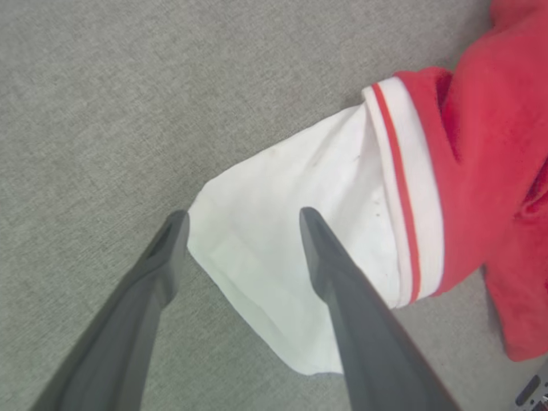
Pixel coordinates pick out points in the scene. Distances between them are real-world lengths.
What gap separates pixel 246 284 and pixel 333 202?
0.060 meters

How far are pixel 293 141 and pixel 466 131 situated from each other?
0.078m

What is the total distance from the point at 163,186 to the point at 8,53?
0.375 feet

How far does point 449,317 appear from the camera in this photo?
0.172 m

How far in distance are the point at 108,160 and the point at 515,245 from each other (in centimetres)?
23.4

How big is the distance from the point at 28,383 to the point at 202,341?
0.278 ft

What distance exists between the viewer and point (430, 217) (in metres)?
0.122

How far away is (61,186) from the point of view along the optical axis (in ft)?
0.432

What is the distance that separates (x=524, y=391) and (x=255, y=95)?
260 mm

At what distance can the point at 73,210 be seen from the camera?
132 millimetres

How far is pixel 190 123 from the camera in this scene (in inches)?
5.70

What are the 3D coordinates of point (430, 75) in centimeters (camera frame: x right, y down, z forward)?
(7.6, -6.3, 13.4)

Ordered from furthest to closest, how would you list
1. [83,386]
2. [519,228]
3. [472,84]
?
[519,228]
[472,84]
[83,386]

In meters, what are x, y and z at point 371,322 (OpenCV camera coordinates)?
(0.022, 0.027, 0.065)

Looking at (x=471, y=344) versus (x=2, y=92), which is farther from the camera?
(x=471, y=344)

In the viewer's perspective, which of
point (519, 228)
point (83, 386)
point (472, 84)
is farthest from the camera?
point (519, 228)

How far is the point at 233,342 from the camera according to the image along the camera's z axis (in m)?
0.142

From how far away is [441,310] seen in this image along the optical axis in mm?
170

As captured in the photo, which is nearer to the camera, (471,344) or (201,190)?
(201,190)

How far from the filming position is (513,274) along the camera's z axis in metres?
0.168

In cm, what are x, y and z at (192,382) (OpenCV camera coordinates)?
(-4.1, 8.8, 13.8)

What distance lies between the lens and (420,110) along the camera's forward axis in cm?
12.6
